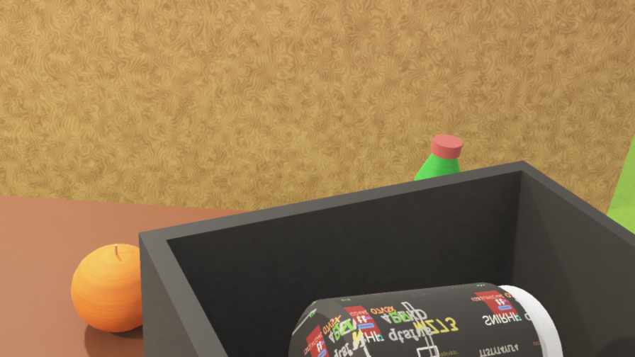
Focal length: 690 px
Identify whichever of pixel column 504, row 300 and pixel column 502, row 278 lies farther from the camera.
Pixel column 502, row 278.
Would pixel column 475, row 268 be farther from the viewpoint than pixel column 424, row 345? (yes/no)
Yes.
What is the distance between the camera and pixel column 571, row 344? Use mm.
Roughly 506 mm.
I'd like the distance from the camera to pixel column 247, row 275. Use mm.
Roughly 447 mm.
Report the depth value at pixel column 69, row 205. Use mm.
Roughly 823 mm.
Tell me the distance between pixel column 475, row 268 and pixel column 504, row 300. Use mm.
Roughly 191 mm.
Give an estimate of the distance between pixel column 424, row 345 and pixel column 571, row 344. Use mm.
Roughly 231 mm.
